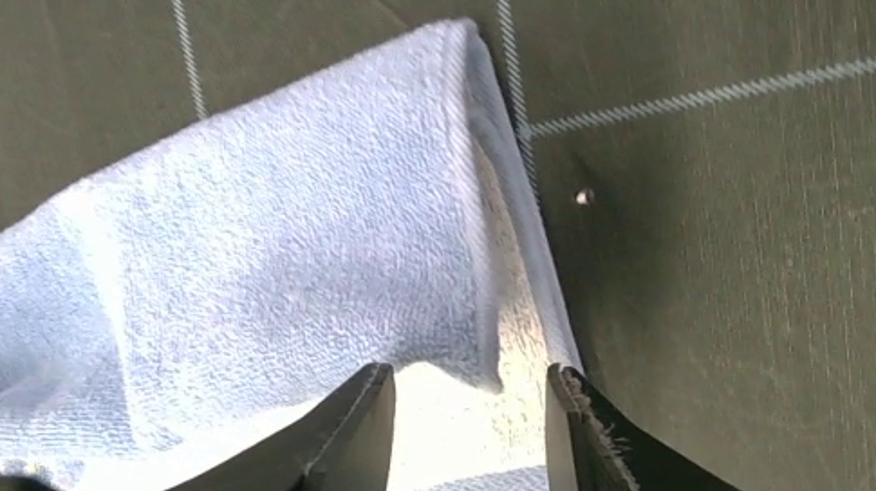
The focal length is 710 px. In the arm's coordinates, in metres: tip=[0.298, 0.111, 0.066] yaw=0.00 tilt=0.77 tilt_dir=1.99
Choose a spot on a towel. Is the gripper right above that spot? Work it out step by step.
Towel: at (338, 224)
Going straight down, the gripper lands at: (491, 368)
Offset right in the picture ≈ -0.044 m
Offset up in the picture ≈ 0.031 m
Picture right, in the arm's axes = (cos(yaw), sin(yaw)) = (cos(0.00), sin(0.00)) = (1.000, 0.000)
Picture up, in the arm's axes = (-sin(yaw), cos(yaw)) = (0.000, 1.000)
Move = offset right × picture right + offset up × picture up = -0.044 × (1.000, 0.000) + 0.031 × (0.000, 1.000) = (-0.044, 0.031) m
New position = tip + move = (0.298, 0.111) + (-0.044, 0.031) = (0.254, 0.142) m
Length of the move = √((-0.044)² + 0.031²) = 0.054 m
Lined up (within 0.02 m)? 0.054 ≥ 0.02, so no
